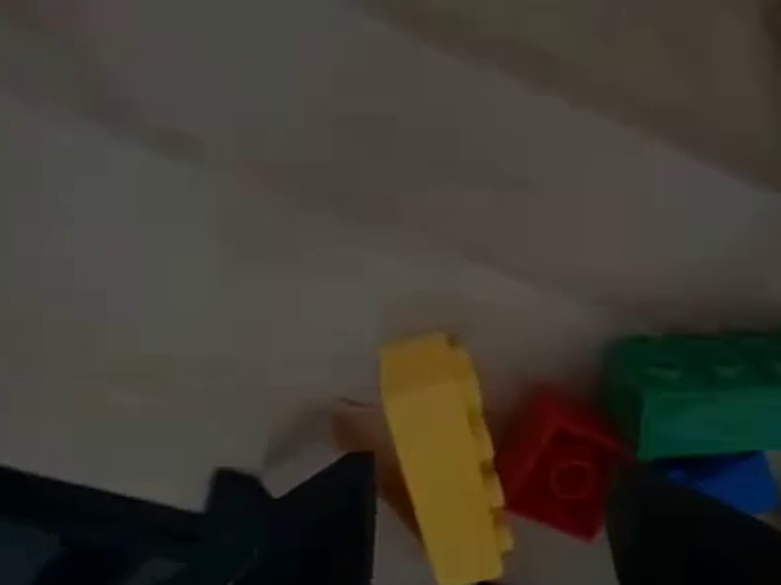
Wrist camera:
Q: Given that the long green brick near (741, 393) won't move, must the small red brick near (560, 461) go left or right to reach it?
A: right
Q: What horizontal direction, left or right, takes the yellow studded plastic brick near (447, 461) to the long green brick near (741, 393) in this picture?
A: right
